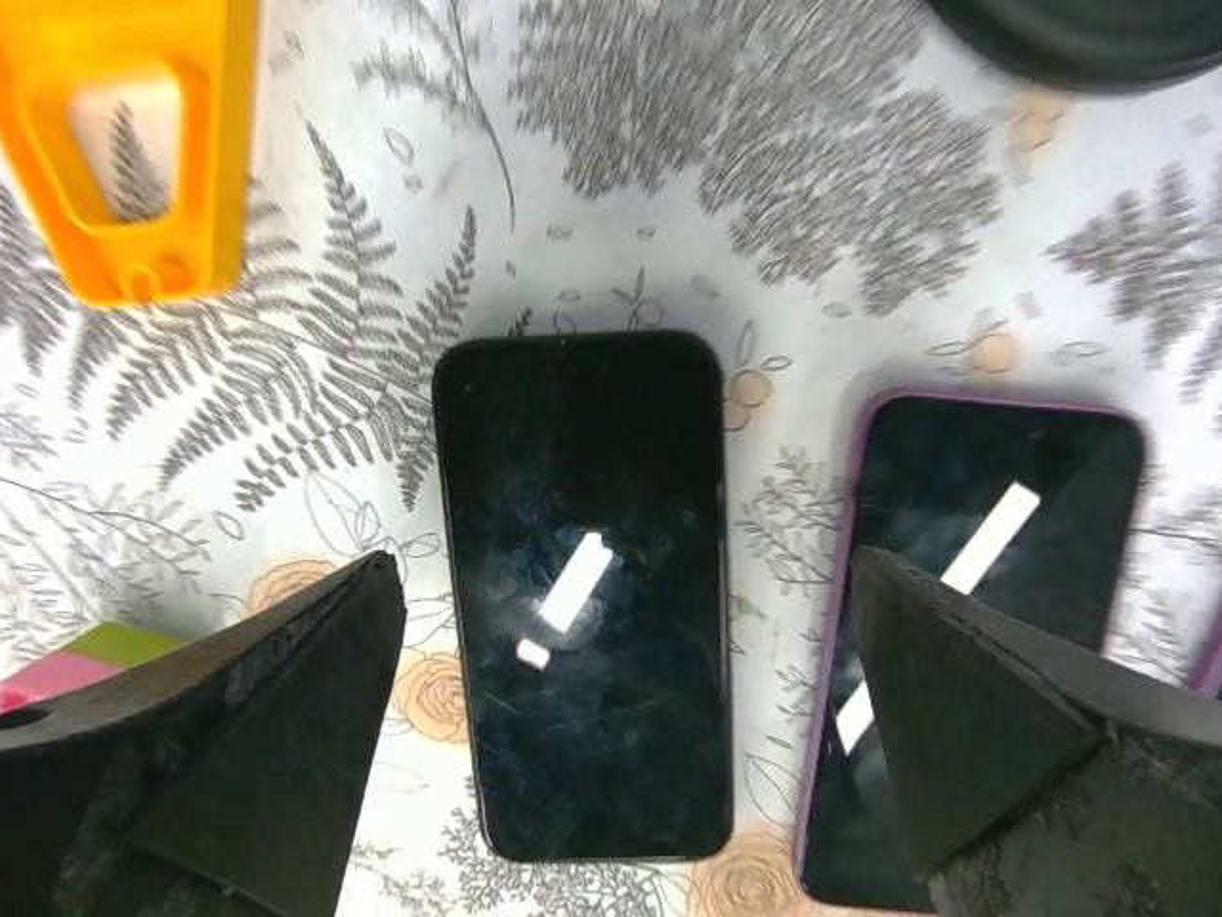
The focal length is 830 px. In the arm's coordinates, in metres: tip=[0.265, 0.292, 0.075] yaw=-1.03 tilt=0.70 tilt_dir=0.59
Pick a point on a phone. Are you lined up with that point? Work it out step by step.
Phone: pixel (579, 419)
Spot straight below the gripper: (638, 500)
Offset right in the picture ~ -0.015 m
Offset up in the picture ~ 0.020 m
Picture right, in the arm's axes = (cos(yaw), sin(yaw)) = (cos(-1.03), sin(-1.03)) = (0.515, -0.857)
Picture up, in the arm's axes = (-sin(yaw), cos(yaw)) = (0.857, 0.515)
Move = offset right * picture right + offset up * picture up = -0.015 * (0.515, -0.857) + 0.020 * (0.857, 0.515) = (0.009, 0.023) m
Goal = tip + move = (0.265, 0.292) + (0.009, 0.023) = (0.274, 0.315) m
Distance to move = sqrt(0.009**2 + 0.023**2) = 0.025 m
Lined up (within 0.02 m)? 0.025 >= 0.02, so no
